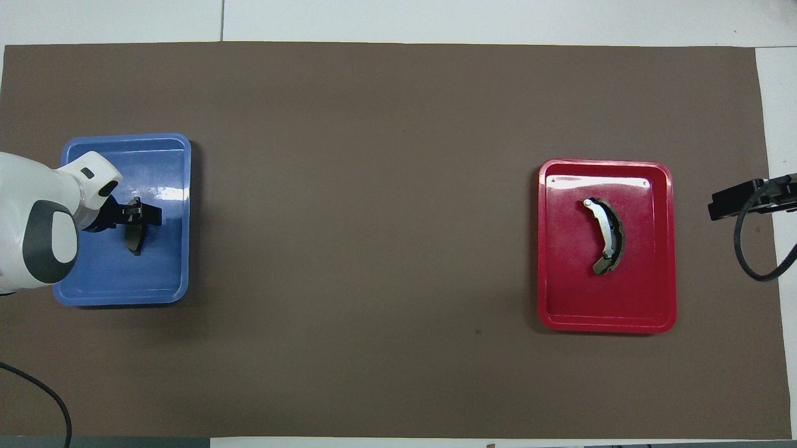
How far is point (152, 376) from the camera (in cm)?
81.5
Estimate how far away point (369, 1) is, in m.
0.92
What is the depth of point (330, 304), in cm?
84.1
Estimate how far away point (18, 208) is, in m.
0.53
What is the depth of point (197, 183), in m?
0.86
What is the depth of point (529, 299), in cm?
84.0
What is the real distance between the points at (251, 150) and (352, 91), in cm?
24.0
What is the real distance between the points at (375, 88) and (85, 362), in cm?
78.4
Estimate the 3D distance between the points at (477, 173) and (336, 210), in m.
0.30
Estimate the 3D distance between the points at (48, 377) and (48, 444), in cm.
107.5
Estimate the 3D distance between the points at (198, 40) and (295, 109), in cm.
26.3
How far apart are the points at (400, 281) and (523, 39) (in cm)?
57.1
